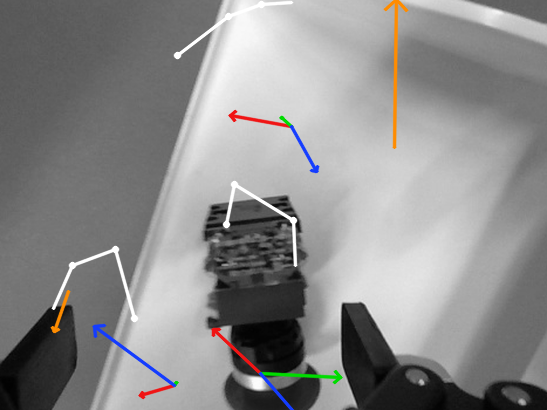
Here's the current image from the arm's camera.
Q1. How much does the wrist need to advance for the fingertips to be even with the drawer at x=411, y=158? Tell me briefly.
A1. 6.0 cm more.

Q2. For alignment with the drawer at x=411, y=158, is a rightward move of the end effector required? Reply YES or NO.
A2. YES

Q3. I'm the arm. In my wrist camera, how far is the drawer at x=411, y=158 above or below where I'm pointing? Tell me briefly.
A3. 4.7 cm up in the tool frame.

